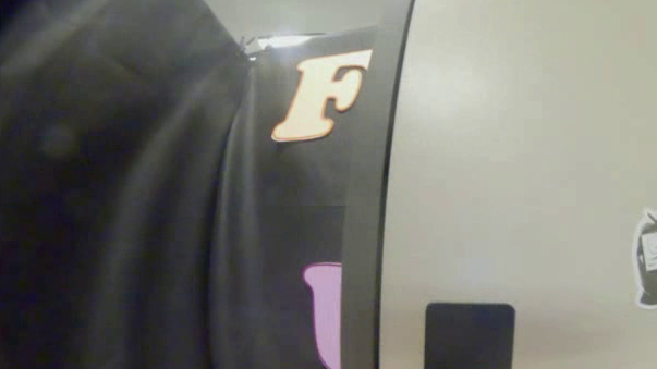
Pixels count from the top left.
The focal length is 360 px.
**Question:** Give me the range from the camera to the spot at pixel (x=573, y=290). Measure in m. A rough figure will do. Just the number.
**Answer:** 0.11

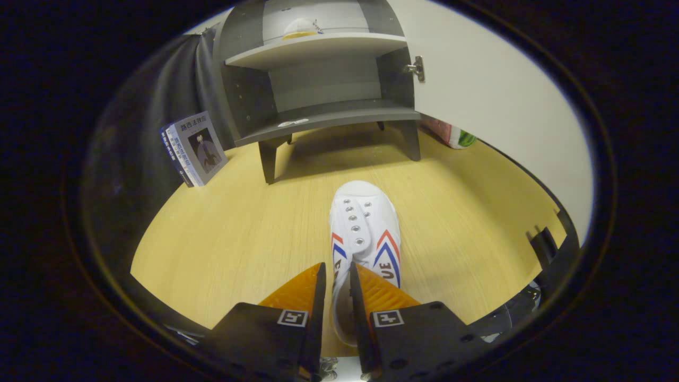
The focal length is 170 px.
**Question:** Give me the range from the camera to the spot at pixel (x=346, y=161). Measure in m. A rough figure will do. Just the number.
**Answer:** 0.39

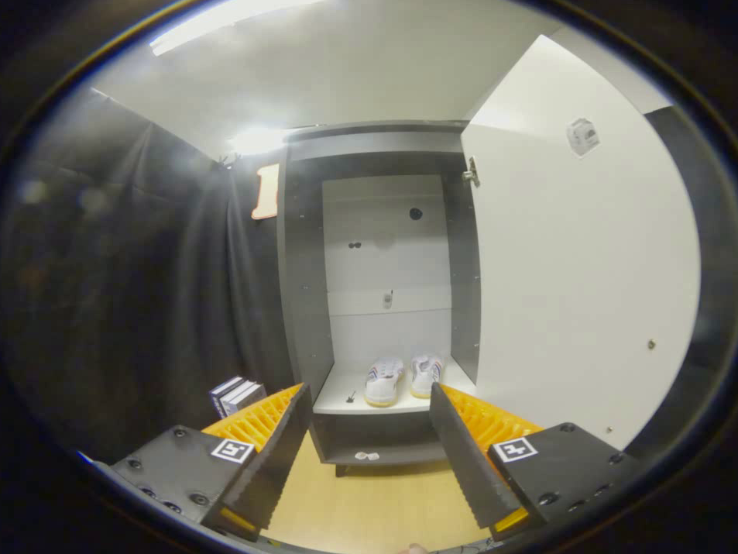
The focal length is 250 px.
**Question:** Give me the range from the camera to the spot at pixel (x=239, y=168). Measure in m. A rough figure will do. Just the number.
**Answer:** 1.05

